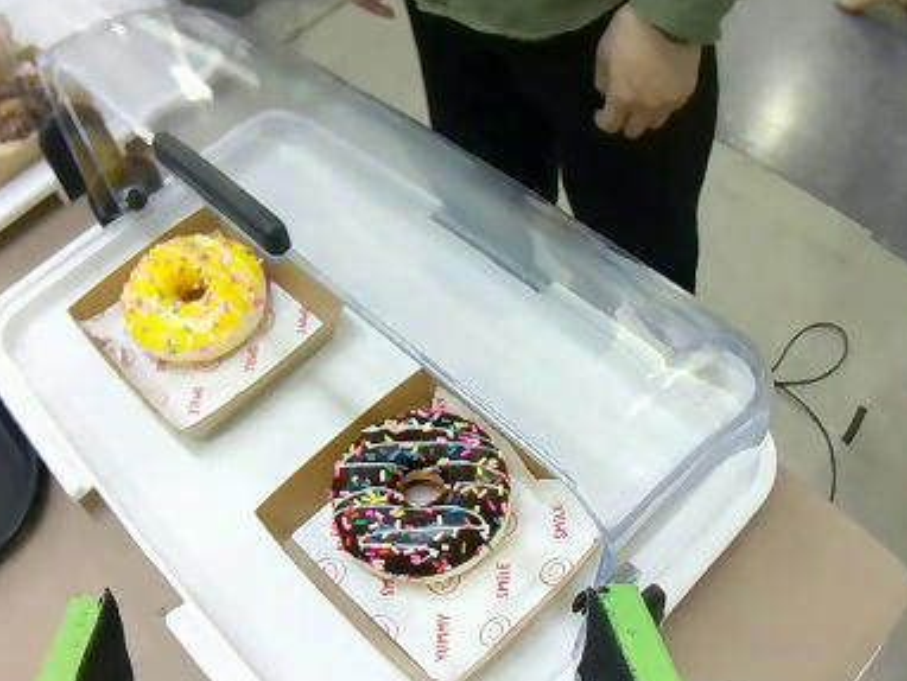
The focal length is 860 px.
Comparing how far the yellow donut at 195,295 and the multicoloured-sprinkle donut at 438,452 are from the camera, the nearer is the multicoloured-sprinkle donut.
